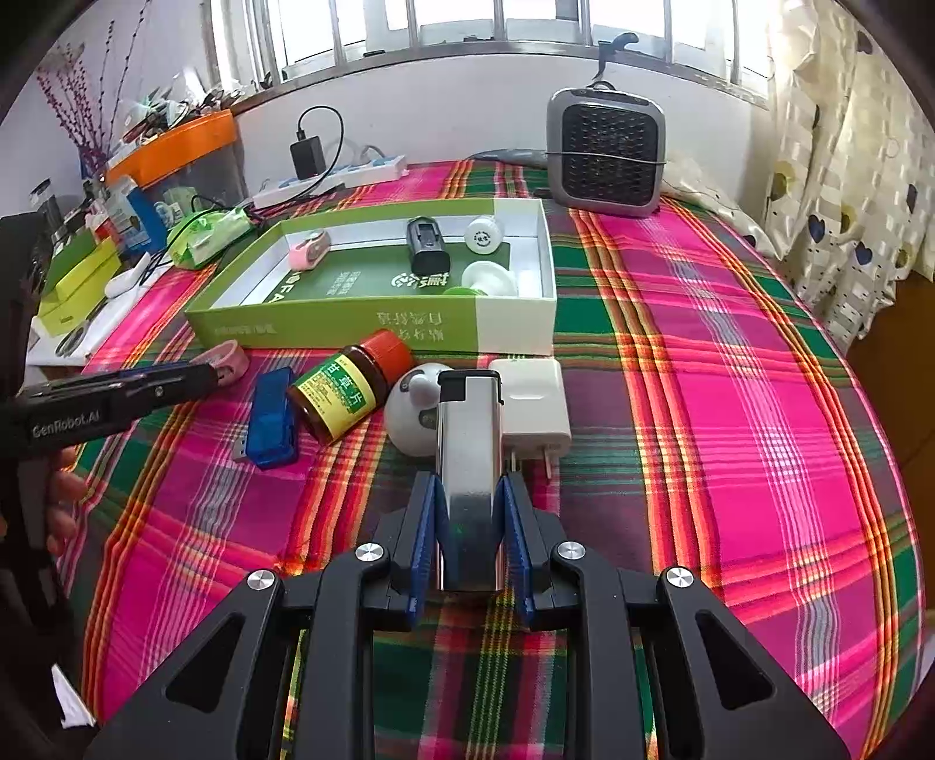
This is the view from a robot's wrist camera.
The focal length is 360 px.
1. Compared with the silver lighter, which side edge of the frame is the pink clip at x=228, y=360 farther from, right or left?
right
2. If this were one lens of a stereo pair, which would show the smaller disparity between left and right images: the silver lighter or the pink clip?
the pink clip
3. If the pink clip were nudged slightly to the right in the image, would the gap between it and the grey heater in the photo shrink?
yes
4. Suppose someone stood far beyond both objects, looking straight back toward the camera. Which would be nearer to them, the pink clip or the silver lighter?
the pink clip
